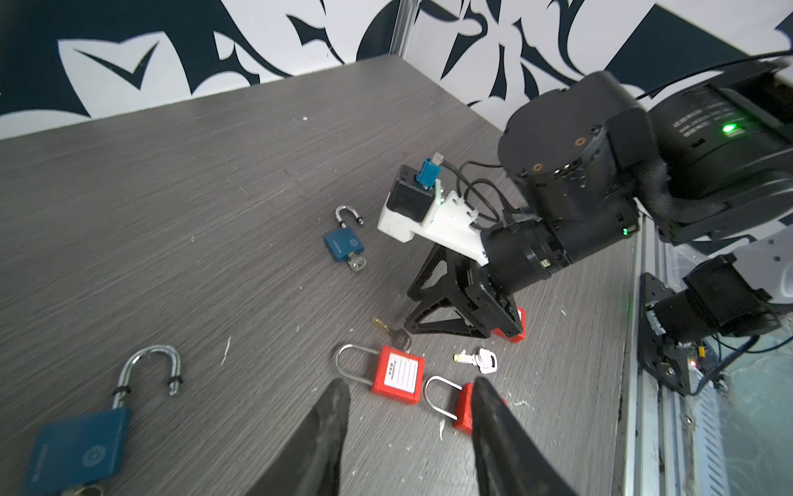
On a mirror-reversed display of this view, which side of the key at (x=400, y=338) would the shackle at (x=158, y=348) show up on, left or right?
Right
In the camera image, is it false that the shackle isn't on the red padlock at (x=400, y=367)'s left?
Yes
